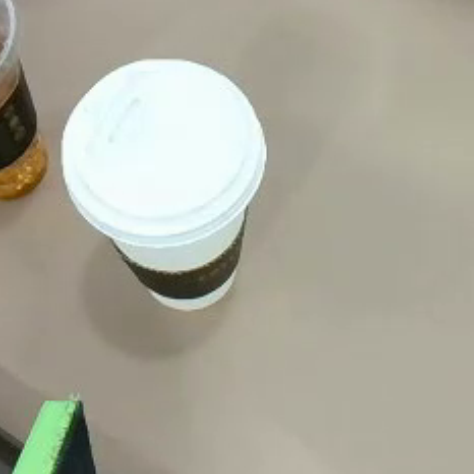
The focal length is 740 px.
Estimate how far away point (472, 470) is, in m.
0.407
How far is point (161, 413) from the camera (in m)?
0.423
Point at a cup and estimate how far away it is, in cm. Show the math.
Pixel: (163, 143)
Opposite edges: (106, 236), (251, 109)
Span in pixels = sqrt((251 - 106)^2 + (236 - 109)^2) = 193 px
Physical span ≈ 8.4 cm
Depth = focal length * physical span / span in pixels = 740 * 8.4 / 193 = 32.2 cm
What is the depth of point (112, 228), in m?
0.306
